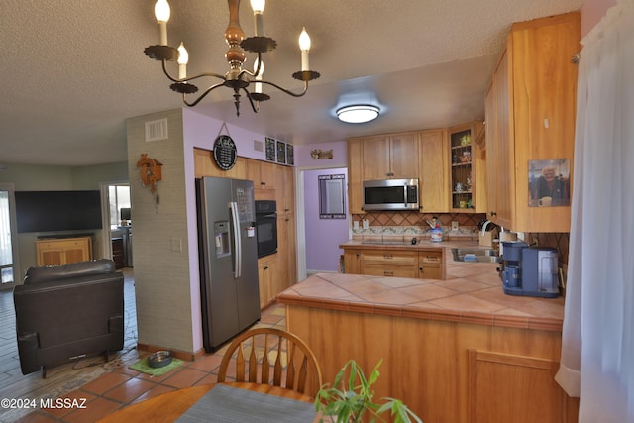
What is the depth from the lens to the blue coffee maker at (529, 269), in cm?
164.4
